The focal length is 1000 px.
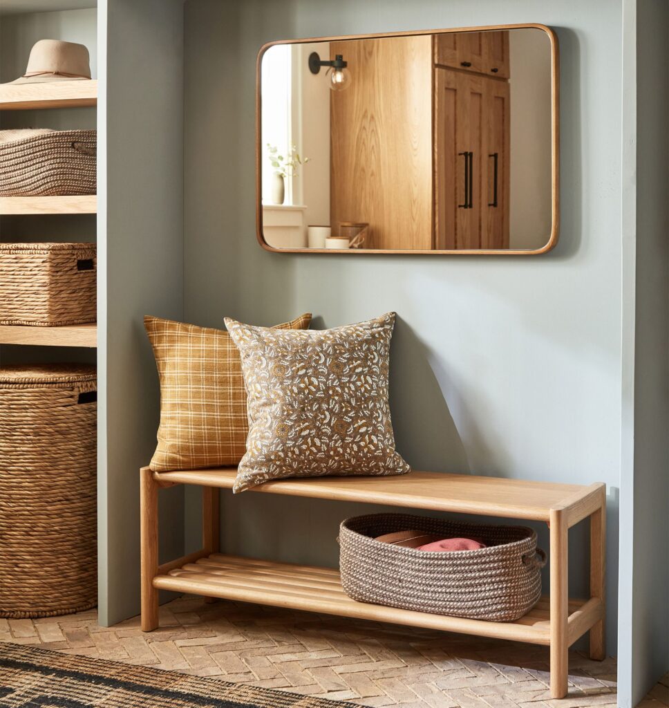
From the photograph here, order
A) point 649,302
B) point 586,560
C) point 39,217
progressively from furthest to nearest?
1. point 39,217
2. point 586,560
3. point 649,302

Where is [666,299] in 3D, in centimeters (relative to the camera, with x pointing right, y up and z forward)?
(96, 16, 289)

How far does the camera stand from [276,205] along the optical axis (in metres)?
3.57

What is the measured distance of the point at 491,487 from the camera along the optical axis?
3.12m

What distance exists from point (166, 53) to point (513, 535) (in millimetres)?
2073

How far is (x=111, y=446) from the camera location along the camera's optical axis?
340 centimetres

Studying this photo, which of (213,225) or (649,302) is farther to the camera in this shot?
(213,225)

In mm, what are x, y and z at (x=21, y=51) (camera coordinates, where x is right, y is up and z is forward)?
(-1234, 1193, 3957)

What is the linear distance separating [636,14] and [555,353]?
109 centimetres

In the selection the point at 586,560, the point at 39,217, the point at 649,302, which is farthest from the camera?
the point at 39,217

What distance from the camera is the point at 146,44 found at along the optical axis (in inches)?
137

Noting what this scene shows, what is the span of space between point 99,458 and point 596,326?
1.70 m

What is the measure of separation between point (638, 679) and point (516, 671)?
40cm

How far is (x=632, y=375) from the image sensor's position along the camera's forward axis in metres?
2.64

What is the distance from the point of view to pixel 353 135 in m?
3.40

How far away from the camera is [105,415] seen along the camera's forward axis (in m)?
3.38

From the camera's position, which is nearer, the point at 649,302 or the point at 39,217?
the point at 649,302

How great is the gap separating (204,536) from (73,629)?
593 mm

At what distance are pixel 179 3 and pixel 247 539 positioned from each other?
200 cm

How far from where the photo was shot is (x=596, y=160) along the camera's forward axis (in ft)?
10.2

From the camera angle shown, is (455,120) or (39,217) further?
(39,217)

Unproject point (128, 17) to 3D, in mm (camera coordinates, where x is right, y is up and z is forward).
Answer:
(-696, 1134, 3383)

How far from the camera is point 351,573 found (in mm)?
3076
